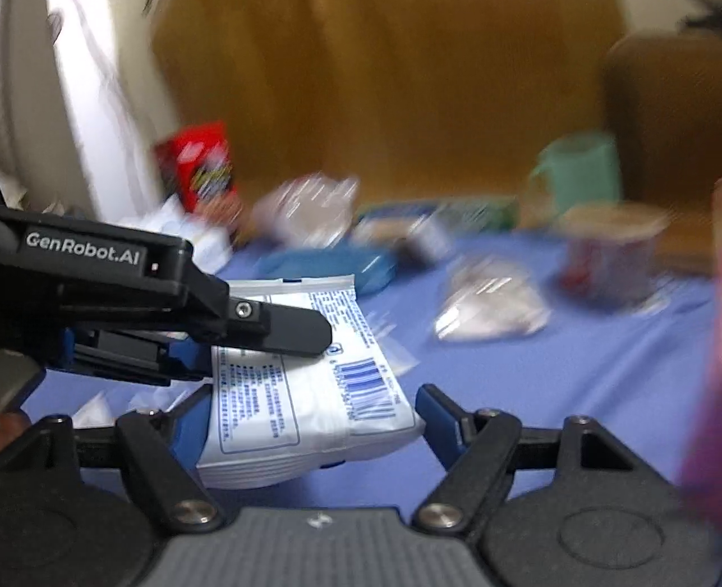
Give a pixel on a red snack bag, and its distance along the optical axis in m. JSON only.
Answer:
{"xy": [198, 168], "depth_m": 0.531}

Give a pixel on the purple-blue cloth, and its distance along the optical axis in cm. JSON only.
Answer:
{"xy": [580, 381], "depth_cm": 20.8}

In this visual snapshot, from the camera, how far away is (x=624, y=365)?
0.671 feet

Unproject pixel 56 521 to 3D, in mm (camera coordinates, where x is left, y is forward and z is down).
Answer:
(44, 43, 34)

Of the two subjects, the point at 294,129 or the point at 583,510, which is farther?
the point at 294,129

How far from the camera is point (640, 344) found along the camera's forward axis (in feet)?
0.71

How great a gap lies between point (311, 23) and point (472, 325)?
19.80 inches

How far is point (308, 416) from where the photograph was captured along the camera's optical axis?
4.74 inches

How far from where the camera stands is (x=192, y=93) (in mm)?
658

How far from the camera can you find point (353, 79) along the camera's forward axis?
544 mm

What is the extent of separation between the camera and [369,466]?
19.0 cm

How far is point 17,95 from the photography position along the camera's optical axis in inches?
26.95

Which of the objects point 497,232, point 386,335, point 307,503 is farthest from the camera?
point 497,232

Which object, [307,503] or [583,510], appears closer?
[583,510]

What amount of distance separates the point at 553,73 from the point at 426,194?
25.1cm

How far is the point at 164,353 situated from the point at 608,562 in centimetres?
17.8

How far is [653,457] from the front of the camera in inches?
5.83

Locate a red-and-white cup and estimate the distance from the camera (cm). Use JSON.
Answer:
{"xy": [608, 253], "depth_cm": 26.2}

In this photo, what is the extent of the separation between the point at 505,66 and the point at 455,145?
0.429ft

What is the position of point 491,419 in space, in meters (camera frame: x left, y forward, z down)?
(-0.031, 0.093, 0.029)

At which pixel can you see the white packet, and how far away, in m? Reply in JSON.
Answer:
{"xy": [306, 404], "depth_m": 0.123}
